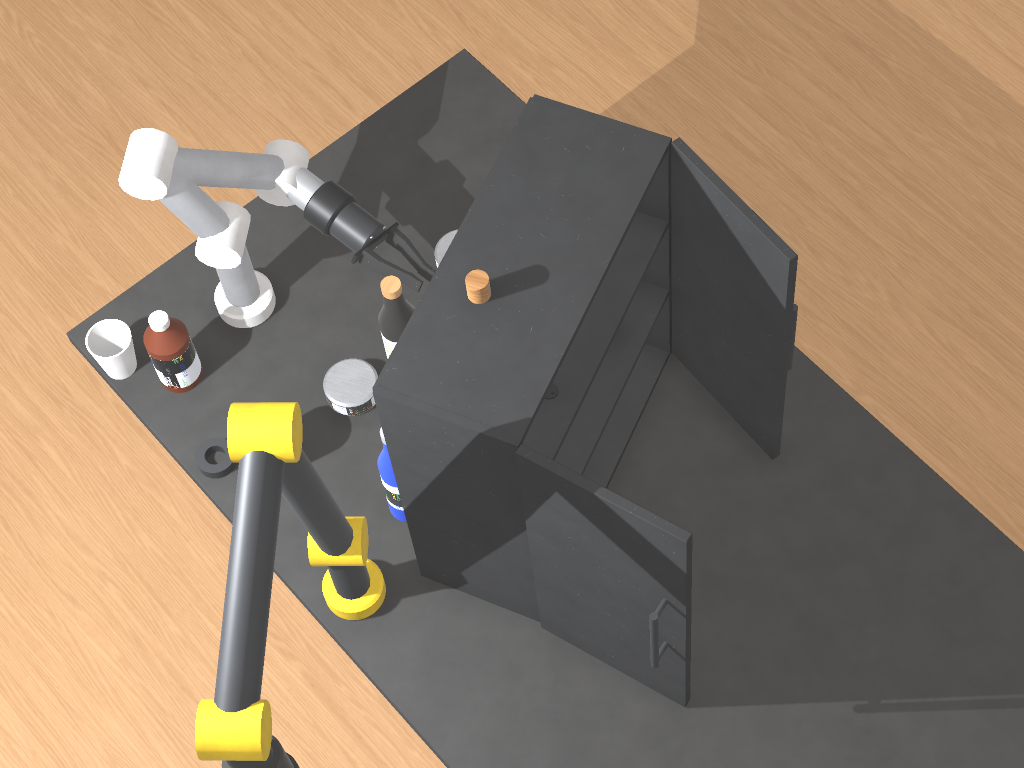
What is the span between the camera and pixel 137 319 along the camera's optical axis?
3.265 meters

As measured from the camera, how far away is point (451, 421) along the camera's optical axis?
2508 mm

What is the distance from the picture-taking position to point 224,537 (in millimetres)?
3917

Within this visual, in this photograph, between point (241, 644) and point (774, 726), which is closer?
point (241, 644)

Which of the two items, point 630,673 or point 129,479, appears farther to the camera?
point 129,479

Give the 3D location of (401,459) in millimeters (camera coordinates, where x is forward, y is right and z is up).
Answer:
(2674, -143, -98)

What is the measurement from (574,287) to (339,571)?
0.576m

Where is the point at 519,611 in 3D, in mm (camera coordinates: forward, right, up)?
(2963, 11, -327)

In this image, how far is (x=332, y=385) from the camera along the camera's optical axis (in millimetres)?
3140

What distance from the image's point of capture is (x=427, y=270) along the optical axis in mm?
3140

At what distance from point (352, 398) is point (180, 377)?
268 mm

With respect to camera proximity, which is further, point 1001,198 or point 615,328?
point 1001,198

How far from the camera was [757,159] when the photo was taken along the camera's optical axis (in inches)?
167.59

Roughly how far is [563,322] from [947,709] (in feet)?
2.651

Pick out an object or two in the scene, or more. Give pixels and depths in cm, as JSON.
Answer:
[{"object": "cylinder", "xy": [478, 286], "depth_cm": 256.0}]

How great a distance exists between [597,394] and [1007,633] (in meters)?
0.668

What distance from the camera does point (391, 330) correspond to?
3051mm

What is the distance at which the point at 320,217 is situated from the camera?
3.133 metres
